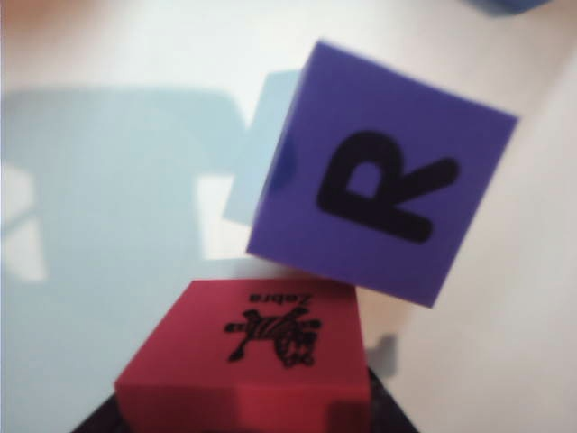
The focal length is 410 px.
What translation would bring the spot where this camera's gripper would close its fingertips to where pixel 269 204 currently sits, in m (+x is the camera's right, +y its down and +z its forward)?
(0.003, -0.041, 0.002)

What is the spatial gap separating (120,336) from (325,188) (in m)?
0.109

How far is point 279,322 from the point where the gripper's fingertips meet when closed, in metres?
0.014

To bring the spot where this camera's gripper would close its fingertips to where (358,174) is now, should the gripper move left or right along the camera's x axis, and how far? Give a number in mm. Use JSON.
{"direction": "right", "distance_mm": 24}

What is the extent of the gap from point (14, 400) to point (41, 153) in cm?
9.9

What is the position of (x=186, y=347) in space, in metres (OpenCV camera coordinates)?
(-0.024, 0.029, 0.091)

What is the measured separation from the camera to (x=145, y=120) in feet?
0.456

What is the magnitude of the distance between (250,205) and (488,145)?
0.268ft

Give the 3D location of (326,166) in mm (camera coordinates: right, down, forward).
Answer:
(7, -12, 96)

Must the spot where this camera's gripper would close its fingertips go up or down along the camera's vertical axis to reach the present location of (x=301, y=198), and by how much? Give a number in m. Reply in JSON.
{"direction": "up", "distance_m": 0.043}

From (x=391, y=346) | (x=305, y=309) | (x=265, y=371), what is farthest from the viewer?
(x=391, y=346)

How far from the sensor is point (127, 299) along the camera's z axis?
154mm

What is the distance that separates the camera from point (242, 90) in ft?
0.455

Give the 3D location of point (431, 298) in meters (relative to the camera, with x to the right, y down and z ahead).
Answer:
(0.035, 0.021, 0.105)

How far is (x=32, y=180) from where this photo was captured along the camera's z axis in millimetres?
141

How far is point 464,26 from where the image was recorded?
0.454 ft

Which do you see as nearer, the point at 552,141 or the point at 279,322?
the point at 279,322

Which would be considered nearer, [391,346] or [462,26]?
[462,26]

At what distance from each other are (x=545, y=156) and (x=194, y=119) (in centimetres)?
12.8

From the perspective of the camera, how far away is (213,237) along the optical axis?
0.493ft

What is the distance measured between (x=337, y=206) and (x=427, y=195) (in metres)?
0.022

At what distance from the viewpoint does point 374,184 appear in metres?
0.097

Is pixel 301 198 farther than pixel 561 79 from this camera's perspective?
No

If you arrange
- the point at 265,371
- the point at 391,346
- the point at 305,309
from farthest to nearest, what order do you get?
the point at 391,346 → the point at 305,309 → the point at 265,371

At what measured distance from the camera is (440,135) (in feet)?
0.313

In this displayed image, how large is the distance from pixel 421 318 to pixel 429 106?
3.87 inches

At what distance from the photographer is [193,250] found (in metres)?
0.151
